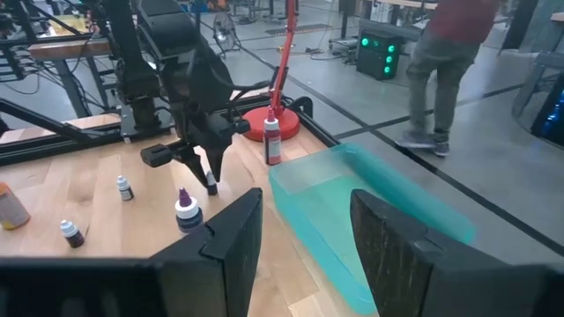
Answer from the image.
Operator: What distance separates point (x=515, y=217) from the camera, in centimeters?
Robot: approximately 154.8 cm
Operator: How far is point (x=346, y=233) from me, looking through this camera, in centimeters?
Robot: approximately 44.4 cm
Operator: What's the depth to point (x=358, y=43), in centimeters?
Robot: approximately 353.2 cm
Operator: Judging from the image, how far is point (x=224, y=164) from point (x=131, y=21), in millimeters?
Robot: approximately 339 mm
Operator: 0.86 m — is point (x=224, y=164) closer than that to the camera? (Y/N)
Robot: Y
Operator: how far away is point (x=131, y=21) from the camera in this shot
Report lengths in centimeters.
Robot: approximately 56.9 cm
